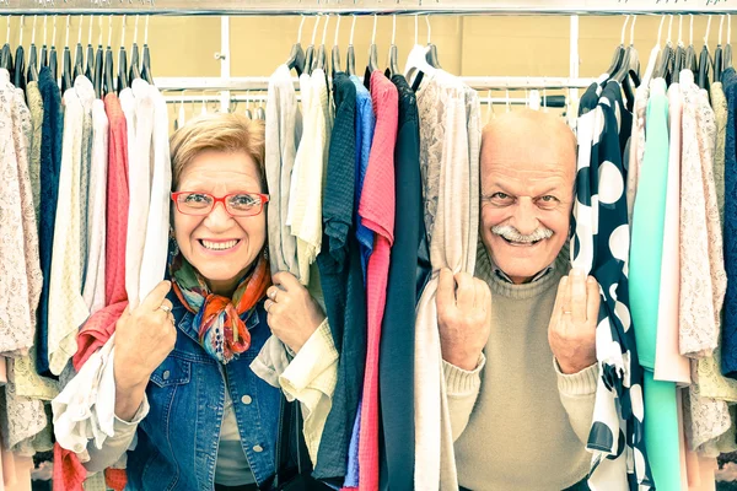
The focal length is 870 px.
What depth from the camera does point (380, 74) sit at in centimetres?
197

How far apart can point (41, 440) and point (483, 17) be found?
2789 millimetres

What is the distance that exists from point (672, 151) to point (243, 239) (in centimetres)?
99

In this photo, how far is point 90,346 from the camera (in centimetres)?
199

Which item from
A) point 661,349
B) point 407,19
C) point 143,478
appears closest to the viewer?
point 661,349

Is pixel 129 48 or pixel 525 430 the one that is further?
pixel 129 48

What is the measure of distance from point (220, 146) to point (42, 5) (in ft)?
1.78

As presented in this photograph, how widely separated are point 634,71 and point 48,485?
1911 mm

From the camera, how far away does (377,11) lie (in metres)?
2.03

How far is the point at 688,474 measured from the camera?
2008 mm

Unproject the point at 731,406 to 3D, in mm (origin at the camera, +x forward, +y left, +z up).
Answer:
(1993, -834, -371)

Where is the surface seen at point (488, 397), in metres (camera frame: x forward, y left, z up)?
(2.19, -0.30, -0.38)

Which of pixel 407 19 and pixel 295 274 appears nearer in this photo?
pixel 295 274

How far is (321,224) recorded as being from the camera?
1.89m

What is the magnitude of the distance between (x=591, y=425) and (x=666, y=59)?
2.85 feet

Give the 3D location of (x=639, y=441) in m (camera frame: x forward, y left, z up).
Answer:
(1.88, -0.59, -0.43)

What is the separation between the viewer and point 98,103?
201cm

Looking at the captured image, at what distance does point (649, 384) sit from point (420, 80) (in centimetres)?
88

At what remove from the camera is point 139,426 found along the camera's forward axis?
86.3 inches

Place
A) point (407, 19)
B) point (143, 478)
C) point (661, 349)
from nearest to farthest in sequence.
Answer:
point (661, 349) → point (143, 478) → point (407, 19)

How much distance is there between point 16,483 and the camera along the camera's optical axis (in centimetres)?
205

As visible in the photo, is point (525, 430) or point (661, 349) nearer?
point (661, 349)

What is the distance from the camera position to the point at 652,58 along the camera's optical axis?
82.5 inches
